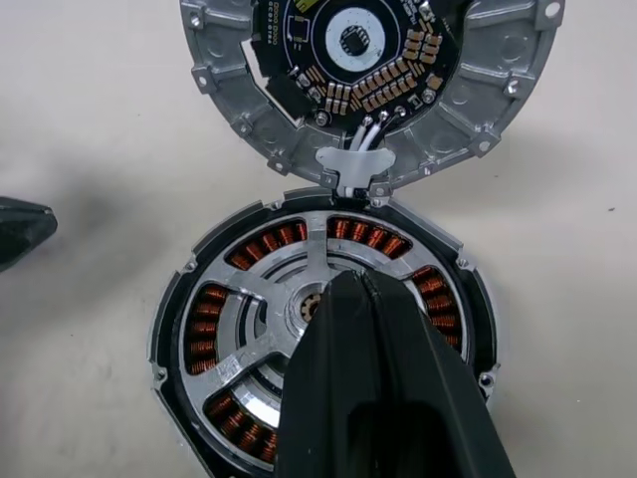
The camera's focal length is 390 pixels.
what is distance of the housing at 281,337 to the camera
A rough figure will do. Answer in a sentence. The housing at 281,337 lies at roughly 11 cm from the camera.
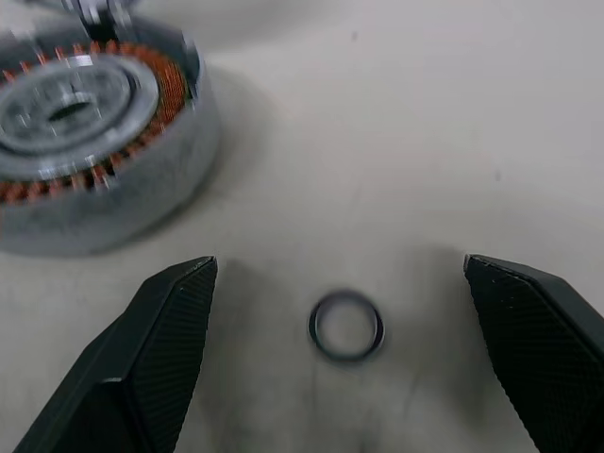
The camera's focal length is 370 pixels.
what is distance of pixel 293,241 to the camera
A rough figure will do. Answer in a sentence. Pixel 293,241 lies at roughly 12 cm from the camera.
